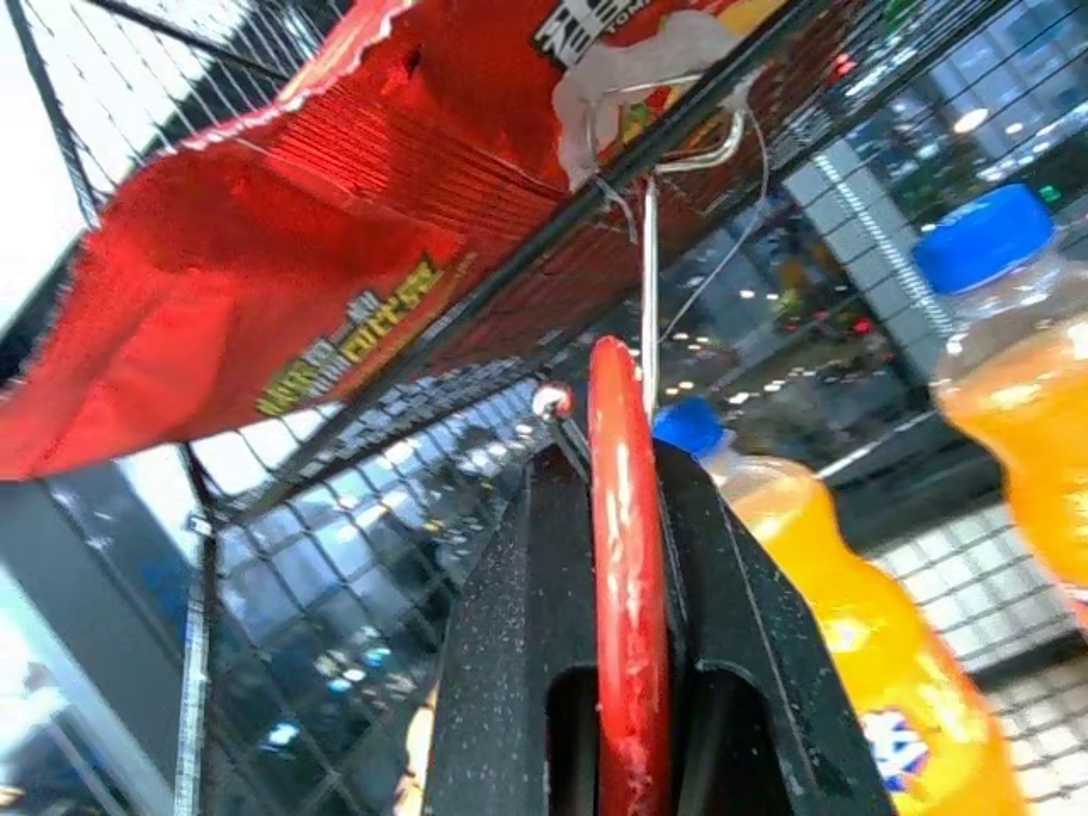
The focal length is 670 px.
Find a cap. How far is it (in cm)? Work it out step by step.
Location: (988, 237)
Opposite edges: (964, 206), (1002, 273)
Apparent size = sqrt((1002 - 964)^2 + (273 - 206)^2) = 77 px
True size ≈ 2.1 cm
Distance = focal length * true size / apparent size = 670 * 2.1 / 77 = 18.3 cm
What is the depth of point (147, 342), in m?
0.086
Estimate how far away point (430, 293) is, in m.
0.117
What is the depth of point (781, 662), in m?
0.061
